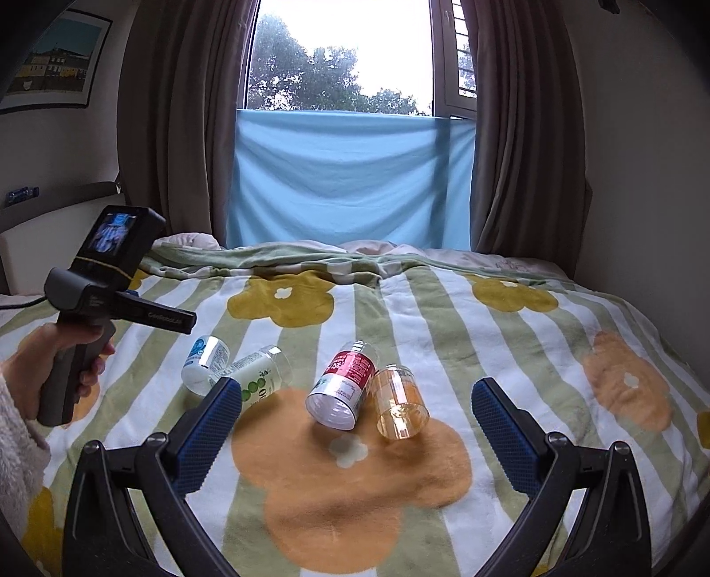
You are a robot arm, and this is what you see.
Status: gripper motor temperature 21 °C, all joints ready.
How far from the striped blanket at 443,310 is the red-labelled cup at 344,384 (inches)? 12.3 in
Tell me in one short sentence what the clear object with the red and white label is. It is a clear plastic bottle or container with a red and white label.
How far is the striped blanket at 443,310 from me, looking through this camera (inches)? 21.4 in
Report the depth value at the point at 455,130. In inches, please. 38.5 in
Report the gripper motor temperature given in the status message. 21 °C
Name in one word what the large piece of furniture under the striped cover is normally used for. Sleeping
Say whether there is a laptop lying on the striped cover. No, there isn't.
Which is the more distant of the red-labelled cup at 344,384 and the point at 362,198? The point at 362,198
